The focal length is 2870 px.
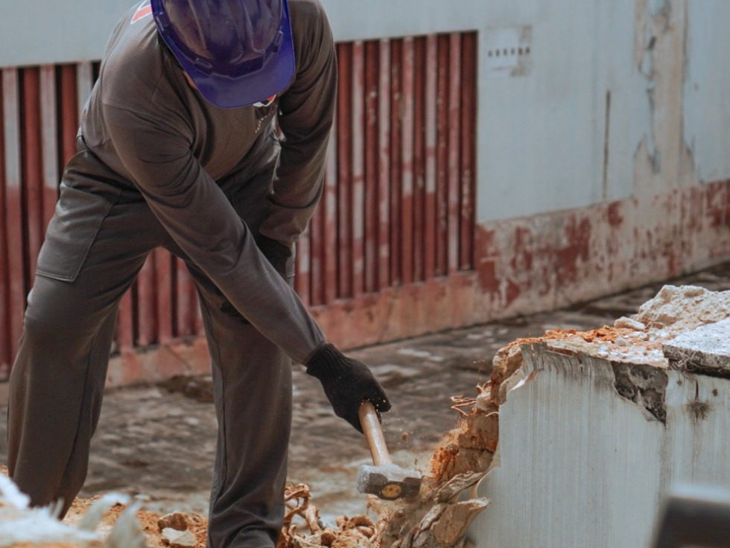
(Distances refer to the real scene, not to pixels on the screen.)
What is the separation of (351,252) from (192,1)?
9.57 metres

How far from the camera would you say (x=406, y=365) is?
51.8ft

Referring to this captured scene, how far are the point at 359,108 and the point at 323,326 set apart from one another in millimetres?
1221

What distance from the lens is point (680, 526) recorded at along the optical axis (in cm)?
291

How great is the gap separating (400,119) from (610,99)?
9.66 feet

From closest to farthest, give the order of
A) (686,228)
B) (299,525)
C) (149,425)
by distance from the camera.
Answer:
1. (299,525)
2. (149,425)
3. (686,228)

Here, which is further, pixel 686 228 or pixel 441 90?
pixel 686 228

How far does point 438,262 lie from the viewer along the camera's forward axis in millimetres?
17217

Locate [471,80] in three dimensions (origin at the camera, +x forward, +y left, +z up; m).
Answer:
(17.25, -0.64, 1.16)

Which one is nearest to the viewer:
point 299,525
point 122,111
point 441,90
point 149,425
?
point 122,111

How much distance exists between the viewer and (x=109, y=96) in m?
6.83

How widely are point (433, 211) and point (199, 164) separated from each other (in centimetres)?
1006

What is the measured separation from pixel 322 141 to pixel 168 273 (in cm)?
716

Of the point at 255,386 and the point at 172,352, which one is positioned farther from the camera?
the point at 172,352

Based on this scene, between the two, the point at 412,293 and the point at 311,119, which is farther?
the point at 412,293

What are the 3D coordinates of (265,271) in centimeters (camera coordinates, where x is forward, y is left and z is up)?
(706, 24, 1)

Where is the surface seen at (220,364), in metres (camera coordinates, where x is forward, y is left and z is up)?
(7.84, 0.40, -0.25)

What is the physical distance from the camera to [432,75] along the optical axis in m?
16.7

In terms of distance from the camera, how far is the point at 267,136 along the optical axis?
306 inches

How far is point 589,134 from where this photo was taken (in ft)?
61.6

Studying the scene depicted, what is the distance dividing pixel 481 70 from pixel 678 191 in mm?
3331

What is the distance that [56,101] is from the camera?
13.7m

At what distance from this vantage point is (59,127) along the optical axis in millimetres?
13828
